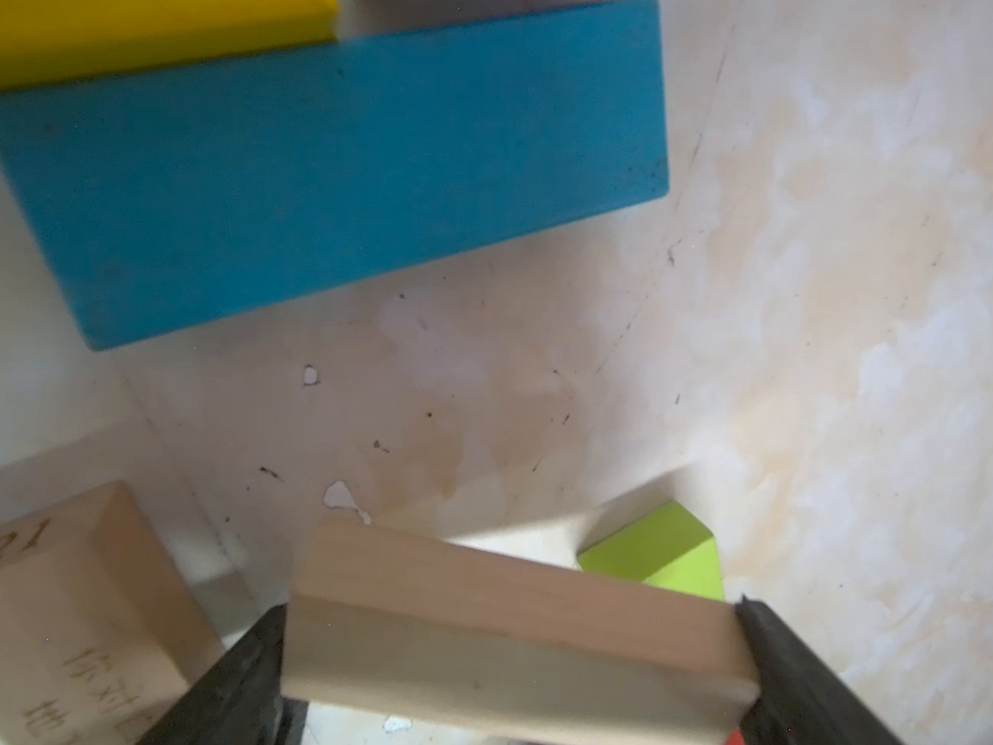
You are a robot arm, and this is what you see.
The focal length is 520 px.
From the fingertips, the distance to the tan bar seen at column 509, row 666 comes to 0.022 metres.
